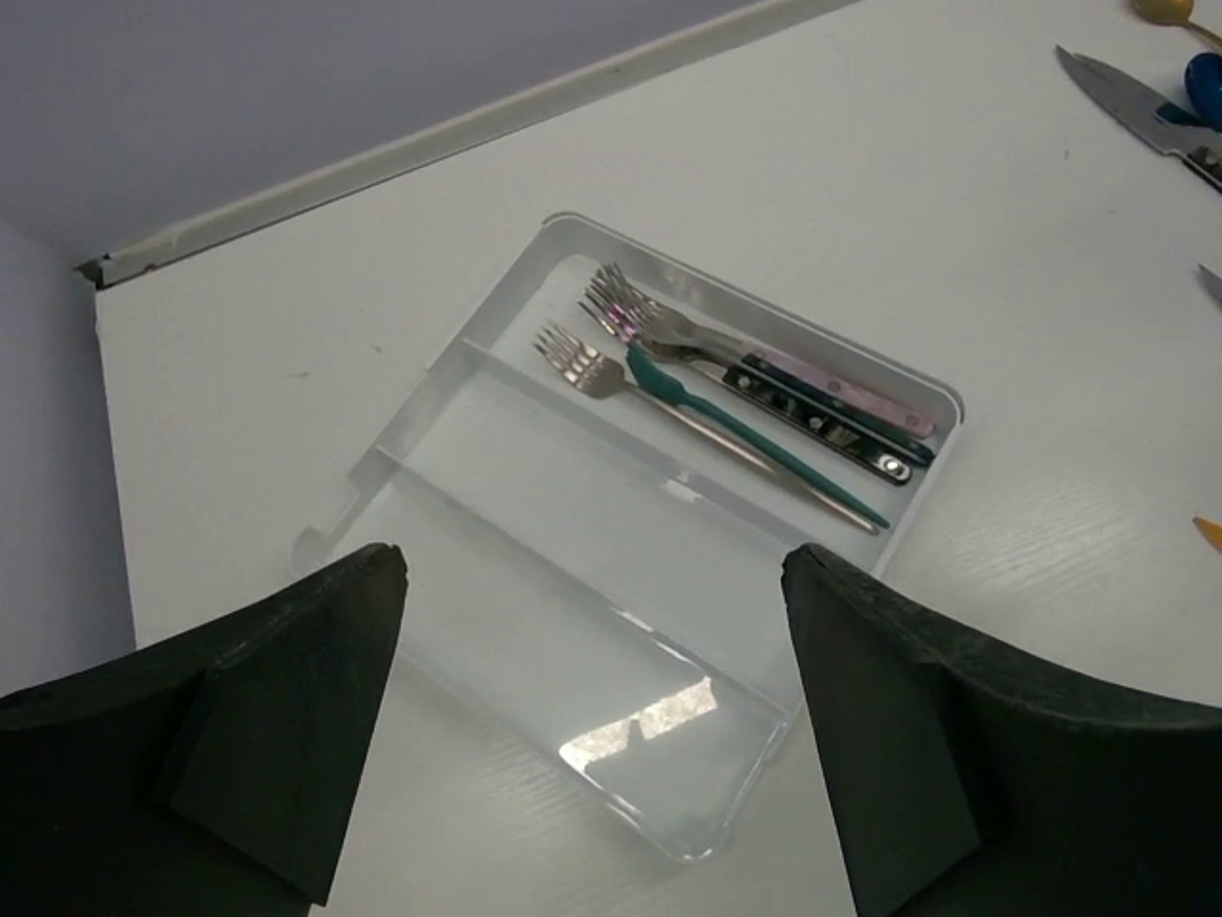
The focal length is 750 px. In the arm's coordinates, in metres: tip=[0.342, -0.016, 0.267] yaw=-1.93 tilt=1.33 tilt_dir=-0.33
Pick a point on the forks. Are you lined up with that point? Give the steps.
Forks: at (631, 325)
Spot straight below the gripper: (669, 710)
Error right in the image ≈ -0.016 m
Error up in the image ≈ 0.221 m
Image right, in the arm's axes = (cos(yaw), sin(yaw)) = (cos(-1.93), sin(-1.93)) = (-0.352, -0.936)
Image up, in the arm's axes = (-sin(yaw), cos(yaw)) = (0.936, -0.352)
Move = error right × image right + error up × image up = -0.016 × (-0.352, -0.936) + 0.221 × (0.936, -0.352) = (0.212, -0.063) m
Target = tip + move = (0.342, -0.016) + (0.212, -0.063) = (0.554, -0.079) m
Length of the move = √(0.212² + (-0.063)²) = 0.221 m
Lined up (within 0.02 m)? 0.221 ≥ 0.02, so no
